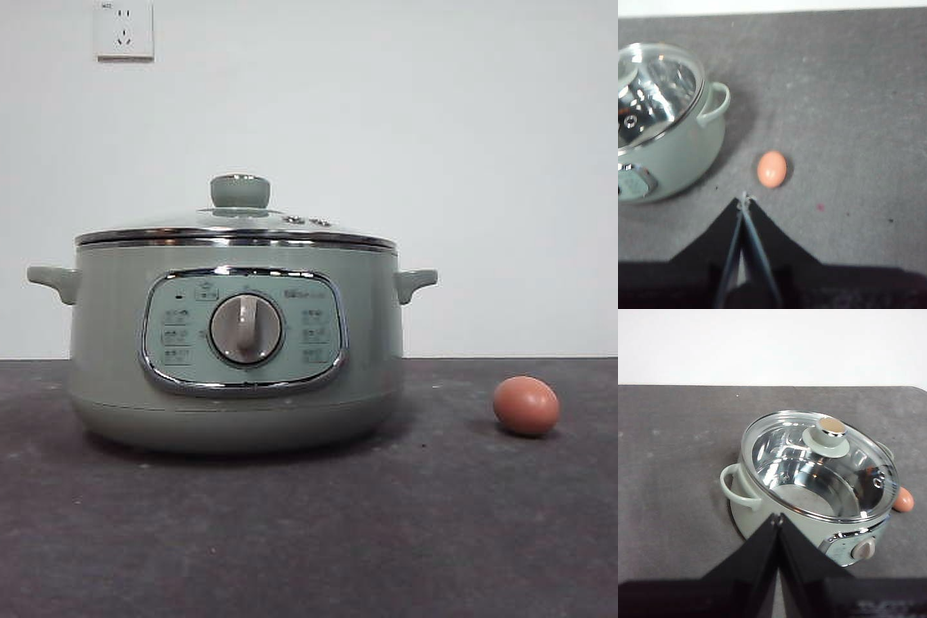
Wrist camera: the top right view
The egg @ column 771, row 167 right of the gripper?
Yes.

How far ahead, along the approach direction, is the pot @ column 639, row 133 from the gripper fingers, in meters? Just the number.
0.384

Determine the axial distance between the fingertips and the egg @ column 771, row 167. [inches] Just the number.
11.0

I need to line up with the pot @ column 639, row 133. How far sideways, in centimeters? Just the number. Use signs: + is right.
-18.2

